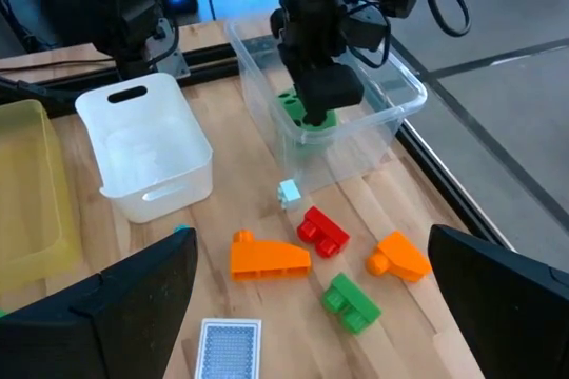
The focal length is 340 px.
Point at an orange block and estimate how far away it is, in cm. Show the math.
Pixel: (268, 256)
Opposite edges: (230, 255), (309, 255)
Apparent span = 309 - 230 = 79 px
Actual span: about 9.4 cm
Distance from the camera = focal length * actual span / apparent span = 340 * 9.4 / 79 = 40.5 cm
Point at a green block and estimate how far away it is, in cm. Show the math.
Pixel: (350, 300)
Opposite edges: (329, 285), (369, 325)
Apparent span = sqrt((369 - 329)^2 + (325 - 285)^2) = 57 px
Actual span: about 6.2 cm
Distance from the camera = focal length * actual span / apparent span = 340 * 6.2 / 57 = 37.0 cm
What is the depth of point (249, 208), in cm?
48.1
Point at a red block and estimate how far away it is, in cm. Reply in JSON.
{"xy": [319, 232], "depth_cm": 44.0}
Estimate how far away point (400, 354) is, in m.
0.387
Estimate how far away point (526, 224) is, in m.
1.527
